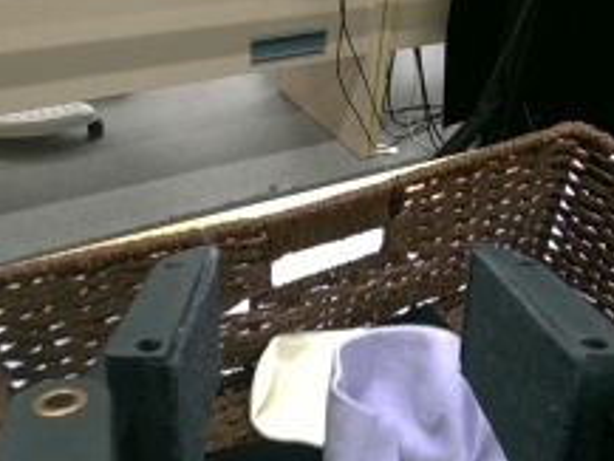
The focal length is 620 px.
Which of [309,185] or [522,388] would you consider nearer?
[522,388]

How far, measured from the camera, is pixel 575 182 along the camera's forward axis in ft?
1.389

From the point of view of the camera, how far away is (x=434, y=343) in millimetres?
276

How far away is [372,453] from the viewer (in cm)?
26.5

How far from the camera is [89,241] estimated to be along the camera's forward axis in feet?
5.042

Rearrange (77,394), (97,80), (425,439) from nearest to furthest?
(77,394) → (425,439) → (97,80)

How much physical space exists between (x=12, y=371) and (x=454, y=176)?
0.270 metres

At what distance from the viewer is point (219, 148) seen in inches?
76.87

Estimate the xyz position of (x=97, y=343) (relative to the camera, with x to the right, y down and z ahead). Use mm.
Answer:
(-107, 58, 306)

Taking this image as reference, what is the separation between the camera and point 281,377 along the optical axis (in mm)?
347

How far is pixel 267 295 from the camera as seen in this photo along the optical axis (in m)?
0.347

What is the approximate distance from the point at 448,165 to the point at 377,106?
1532 mm

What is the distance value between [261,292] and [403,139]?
1688mm

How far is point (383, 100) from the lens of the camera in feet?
6.117

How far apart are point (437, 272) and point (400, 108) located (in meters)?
1.604

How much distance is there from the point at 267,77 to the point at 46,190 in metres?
1.037

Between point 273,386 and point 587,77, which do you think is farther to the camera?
point 587,77

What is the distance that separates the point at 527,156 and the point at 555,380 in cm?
35.2

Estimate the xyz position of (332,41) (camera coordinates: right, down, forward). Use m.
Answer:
(0.066, -0.511, 1.690)

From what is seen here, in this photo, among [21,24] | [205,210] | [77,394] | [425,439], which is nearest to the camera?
[77,394]

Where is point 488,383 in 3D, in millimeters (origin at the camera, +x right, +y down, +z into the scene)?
(28, 24, 95)

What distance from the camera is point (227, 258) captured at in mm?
323

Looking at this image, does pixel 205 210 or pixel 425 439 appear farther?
pixel 205 210
